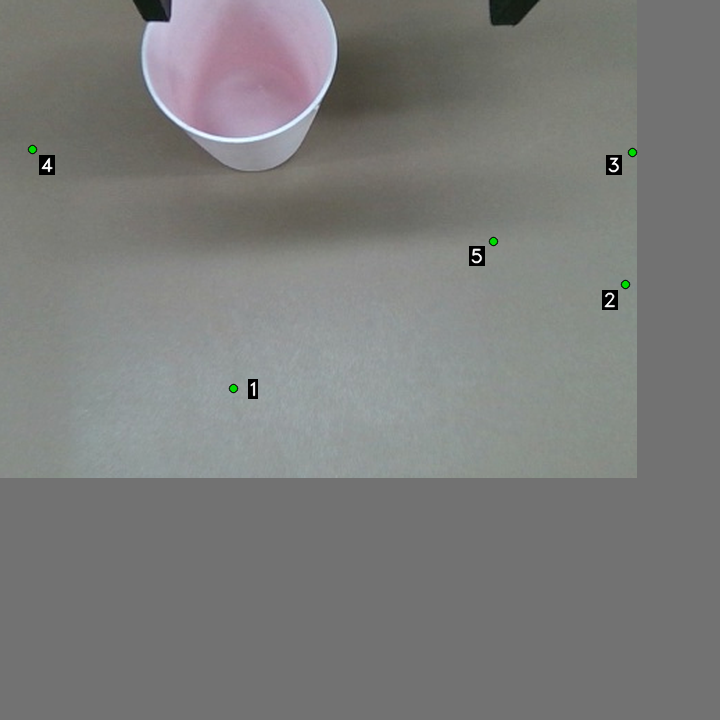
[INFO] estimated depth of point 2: 279 mm
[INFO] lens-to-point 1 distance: 265 mm
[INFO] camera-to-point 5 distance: 280 mm
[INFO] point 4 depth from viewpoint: 279 mm
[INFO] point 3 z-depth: 289 mm
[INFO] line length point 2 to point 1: 203 mm
